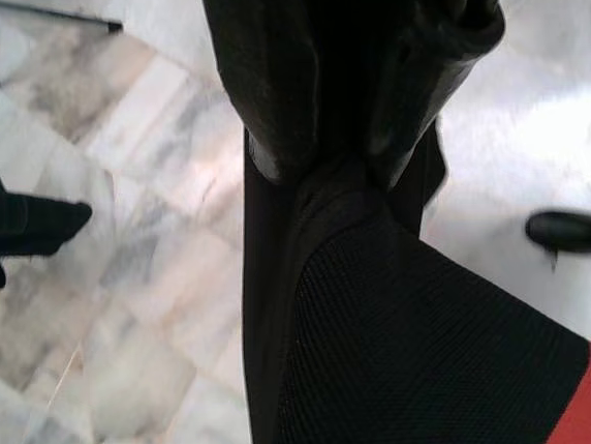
How much further from the camera does the point at (214, 121) appear to be than the point at (322, 356)? Roughly is fine. Answer in a sentence.
The offset in depth of the point at (214, 121) relative to the point at (322, 356) is 834 millimetres.
If you measured from the camera, would the point at (491, 353) or the point at (148, 140) be closer? Answer in a sentence.
The point at (491, 353) and the point at (148, 140) differ in depth, and the closer of them is the point at (491, 353).
Where along the depth axis is the point at (80, 111), counting from the camera? Roughly is fine. Answer in a sentence.
Judging by eye, the point at (80, 111) is 1015 millimetres from the camera.
What's the z-distance of the point at (551, 205) from the camera? Roughly is fine. Answer in a sentence.
In camera coordinates, the point at (551, 205) has a depth of 672 millimetres.
How far back from the lens is the point at (475, 160)? Roughly is fine. Answer in a sentence.
The range from the camera to the point at (475, 160) is 710 millimetres.
